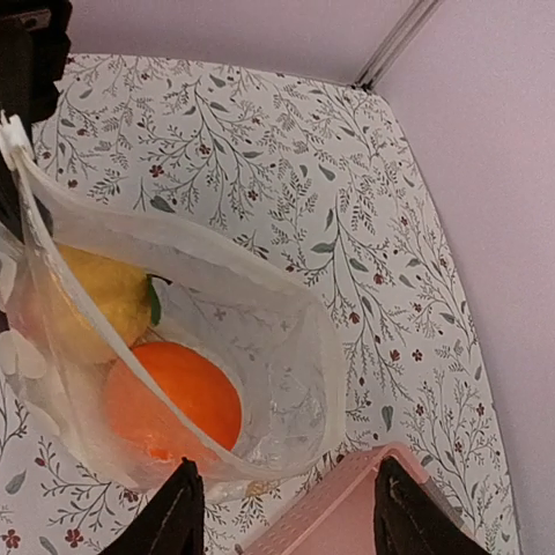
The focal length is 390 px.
What lateral correction lines the TCP up with the green leaf near <158, 202>, in cm? No need to be exact.
14 to the left
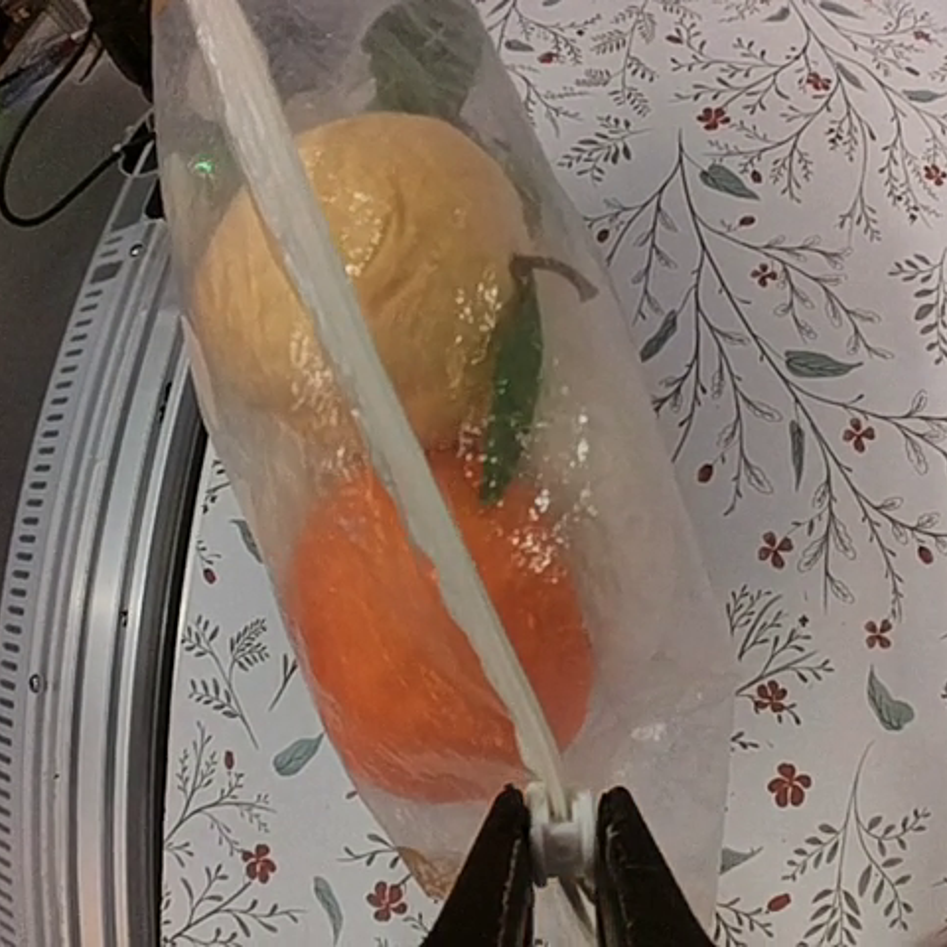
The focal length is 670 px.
What lateral correction lines the TCP up with the green leaf near <894, 711>, in cm? No need to be exact.
13 to the right
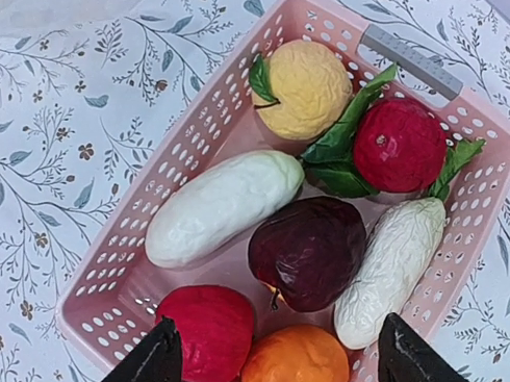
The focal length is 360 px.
What lateral correction lines the TCP up with the yellow lemon, in cm? No need to be exact.
2 to the right
